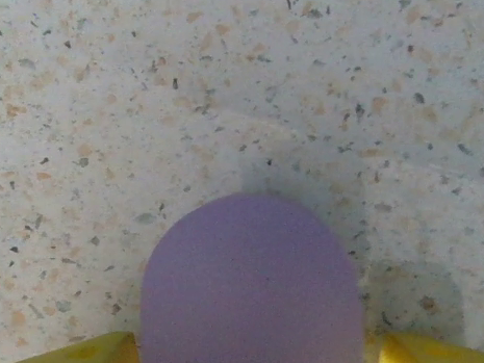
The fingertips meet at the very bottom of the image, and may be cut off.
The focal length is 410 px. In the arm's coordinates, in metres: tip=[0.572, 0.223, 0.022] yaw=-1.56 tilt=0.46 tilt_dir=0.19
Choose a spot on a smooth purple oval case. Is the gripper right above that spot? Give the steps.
Smooth purple oval case: at (251, 311)
Where the gripper would land: (258, 351)
Offset right in the image ≈ 0.000 m
Offset up in the image ≈ 0.015 m
Image right, in the arm's axes = (cos(yaw), sin(yaw)) = (cos(-1.56), sin(-1.56)) = (0.011, -1.000)
Image up, in the arm's axes = (-sin(yaw), cos(yaw)) = (1.000, 0.011)
Move = offset right * image right + offset up * image up = 0.000 * (0.011, -1.000) + 0.015 * (1.000, 0.011) = (0.015, 0.000) m
Target = tip + move = (0.572, 0.223) + (0.015, 0.000) = (0.587, 0.223) m
Distance to move = sqrt(0.015^2 + 0.000^2) = 0.015 m
Lined up (within 0.02 m)? 0.015 < 0.02, so yes
